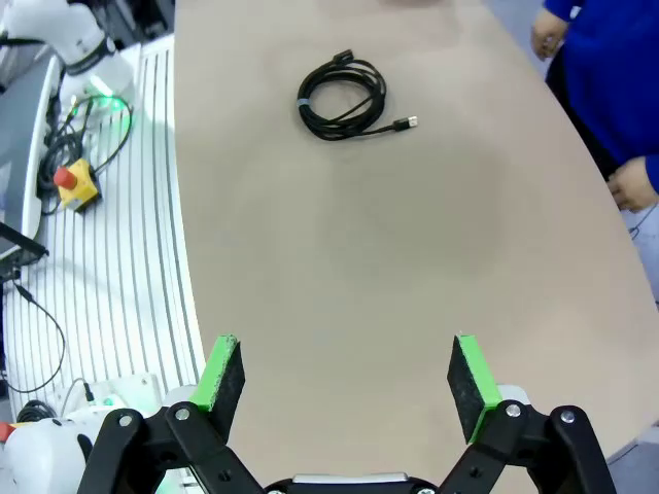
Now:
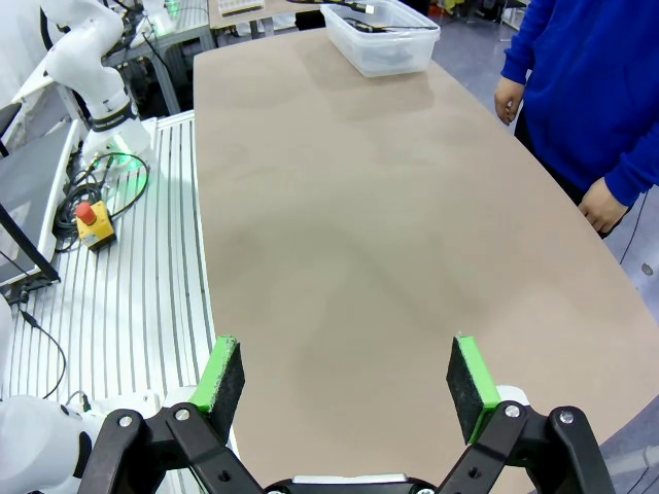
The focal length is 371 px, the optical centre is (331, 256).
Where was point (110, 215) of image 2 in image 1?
[93, 171]
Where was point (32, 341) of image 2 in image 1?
[30, 318]
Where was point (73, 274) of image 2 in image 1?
[62, 241]
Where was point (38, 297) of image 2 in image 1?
[31, 269]
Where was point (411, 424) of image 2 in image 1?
[403, 450]
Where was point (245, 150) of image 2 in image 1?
[230, 100]
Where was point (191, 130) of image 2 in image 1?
[173, 60]
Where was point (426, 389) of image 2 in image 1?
[423, 415]
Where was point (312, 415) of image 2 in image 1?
[304, 436]
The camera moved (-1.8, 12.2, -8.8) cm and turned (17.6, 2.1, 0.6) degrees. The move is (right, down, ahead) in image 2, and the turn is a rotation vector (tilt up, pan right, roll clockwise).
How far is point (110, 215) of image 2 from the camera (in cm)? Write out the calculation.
In image 1: (93, 171)
Lens distortion: too large to triangulate
Depth ~ 75.3 cm
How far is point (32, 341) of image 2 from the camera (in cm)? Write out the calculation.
In image 1: (30, 318)
Lens distortion: too large to triangulate
Depth ~ 58.4 cm
